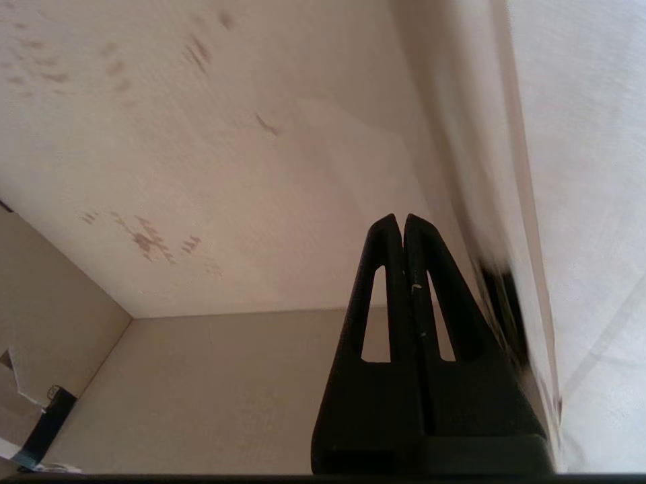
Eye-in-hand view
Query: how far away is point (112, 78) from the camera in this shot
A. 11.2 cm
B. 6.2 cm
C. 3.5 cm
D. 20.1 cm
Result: D
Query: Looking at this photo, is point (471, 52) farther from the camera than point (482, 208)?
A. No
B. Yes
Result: A
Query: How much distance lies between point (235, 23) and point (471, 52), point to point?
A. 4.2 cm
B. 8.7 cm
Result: B
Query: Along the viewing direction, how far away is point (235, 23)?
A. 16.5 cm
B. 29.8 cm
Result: A
